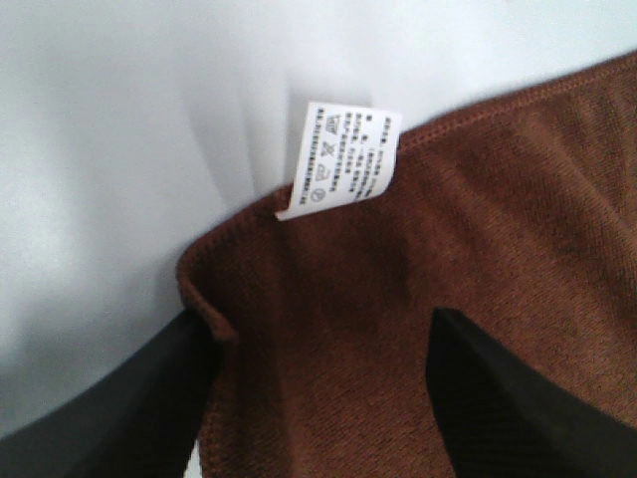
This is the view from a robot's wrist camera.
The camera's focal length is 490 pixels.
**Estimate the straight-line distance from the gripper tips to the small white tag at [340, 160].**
My estimate: 46 mm.

